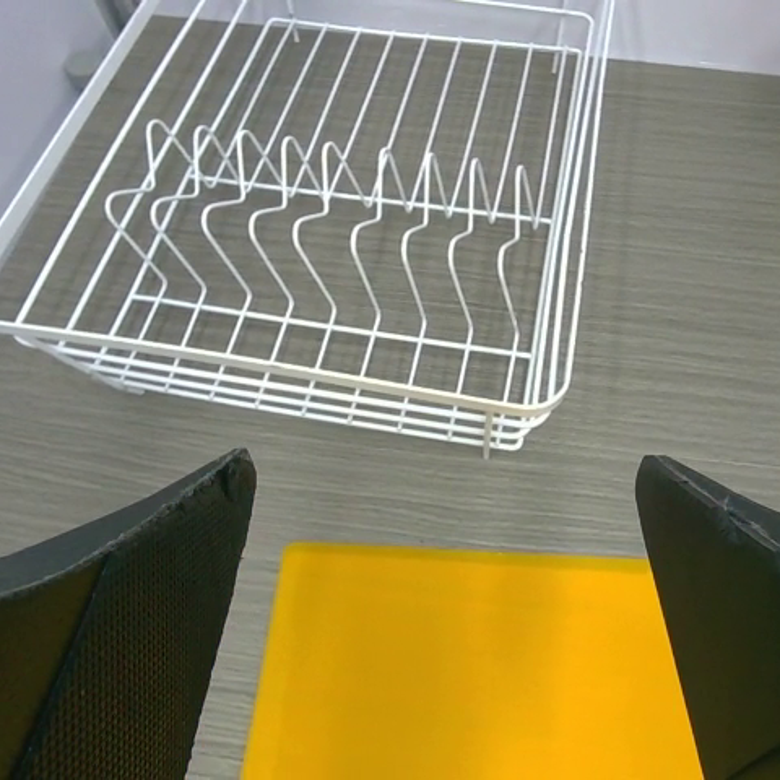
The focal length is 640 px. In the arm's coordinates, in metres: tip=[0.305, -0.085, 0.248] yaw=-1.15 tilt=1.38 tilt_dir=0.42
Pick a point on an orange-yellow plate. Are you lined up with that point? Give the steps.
Orange-yellow plate: at (420, 665)
Where the gripper would land, going straight down: (453, 625)
Gap right in the picture: about -0.018 m
Gap up in the picture: about -0.020 m
Picture right, in the arm's axes = (cos(yaw), sin(yaw)) = (cos(-1.15), sin(-1.15)) = (0.408, -0.913)
Picture up, in the arm's axes = (-sin(yaw), cos(yaw)) = (0.913, 0.408)
Move = gap right * picture right + gap up * picture up = -0.018 * (0.408, -0.913) + (-0.020) * (0.913, 0.408) = (-0.026, 0.008) m
Goal = tip + move = (0.305, -0.085) + (-0.026, 0.008) = (0.279, -0.077) m
Distance to move = sqrt((-0.026)^2 + 0.008^2) = 0.027 m
Lined up (within 0.02 m)? 0.027 >= 0.02, so no
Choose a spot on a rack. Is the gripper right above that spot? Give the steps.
Rack: at (343, 210)
Where the gripper would land, going straight down: (453, 625)
Gap right in the picture: about -0.083 m
Gap up in the picture: about 0.297 m
Picture right, in the arm's axes = (cos(yaw), sin(yaw)) = (cos(-1.15), sin(-1.15)) = (0.408, -0.913)
Picture up, in the arm's axes = (-sin(yaw), cos(yaw)) = (0.913, 0.408)
Move = gap right * picture right + gap up * picture up = -0.083 * (0.408, -0.913) + 0.297 * (0.913, 0.408) = (0.237, 0.197) m
Goal = tip + move = (0.305, -0.085) + (0.237, 0.197) = (0.542, 0.112) m
Distance to move = sqrt(0.237^2 + 0.197^2) = 0.308 m
Lined up (within 0.02 m)? 0.308 >= 0.02, so no
